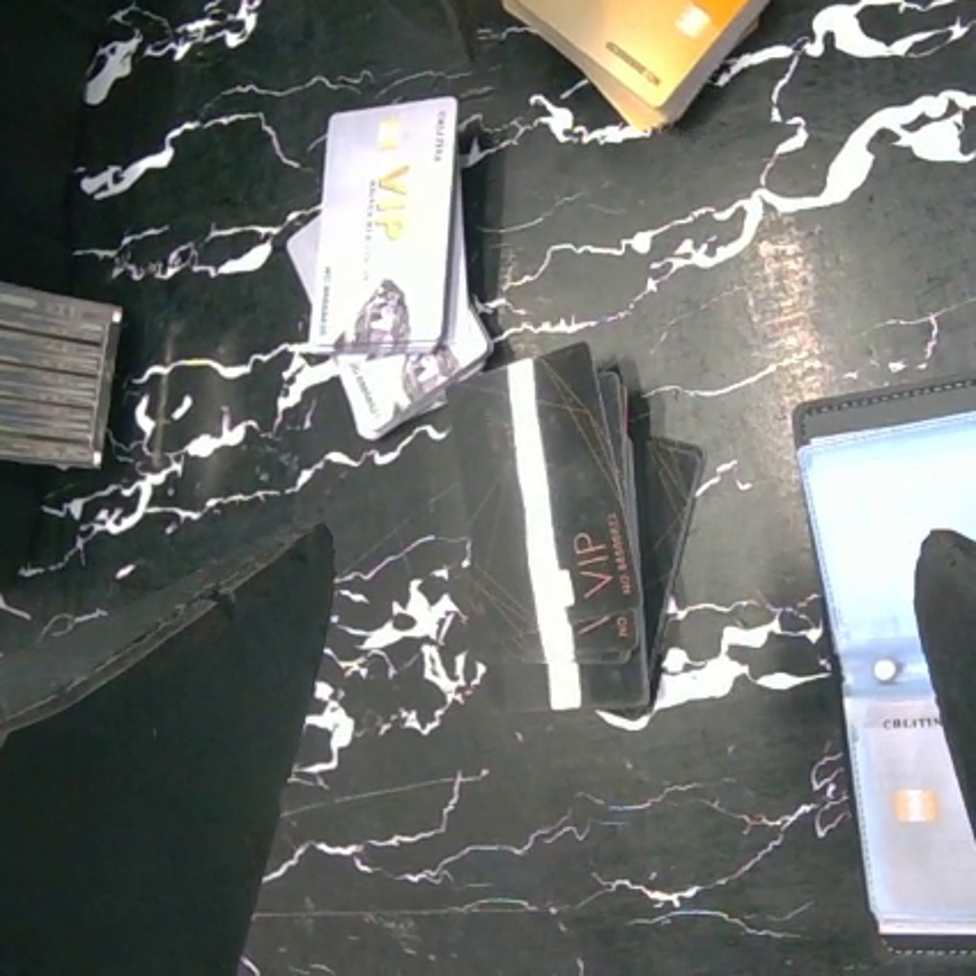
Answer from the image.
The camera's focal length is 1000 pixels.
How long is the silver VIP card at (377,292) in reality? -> Approx. 89 mm
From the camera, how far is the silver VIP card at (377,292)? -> Approx. 343 mm
